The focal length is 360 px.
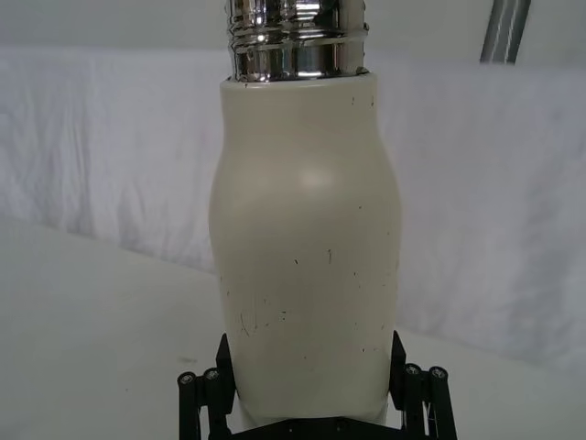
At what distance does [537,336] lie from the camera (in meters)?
0.45

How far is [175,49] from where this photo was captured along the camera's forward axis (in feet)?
1.73

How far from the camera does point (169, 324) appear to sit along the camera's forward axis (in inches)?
16.19

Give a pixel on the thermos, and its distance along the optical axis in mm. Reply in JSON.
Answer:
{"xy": [306, 266], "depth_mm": 111}

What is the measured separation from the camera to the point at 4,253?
538 mm

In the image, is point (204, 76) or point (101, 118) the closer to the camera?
point (204, 76)

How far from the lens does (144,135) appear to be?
582mm

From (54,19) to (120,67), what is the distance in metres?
0.15

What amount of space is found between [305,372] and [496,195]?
38.0cm

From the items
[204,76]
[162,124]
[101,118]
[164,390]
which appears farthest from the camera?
[101,118]

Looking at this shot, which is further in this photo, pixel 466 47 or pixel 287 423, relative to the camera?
pixel 466 47

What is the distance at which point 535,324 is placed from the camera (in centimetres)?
44.4

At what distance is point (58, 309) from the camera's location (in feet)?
1.38

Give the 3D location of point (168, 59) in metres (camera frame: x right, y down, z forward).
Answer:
(-0.190, -0.247, 0.531)

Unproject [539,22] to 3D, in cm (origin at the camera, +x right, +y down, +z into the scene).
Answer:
(35.7, -29.8, 52.3)

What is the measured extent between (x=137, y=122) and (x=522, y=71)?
535 millimetres

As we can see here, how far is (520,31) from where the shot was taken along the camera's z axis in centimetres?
52.9

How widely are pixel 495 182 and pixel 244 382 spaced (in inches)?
15.22
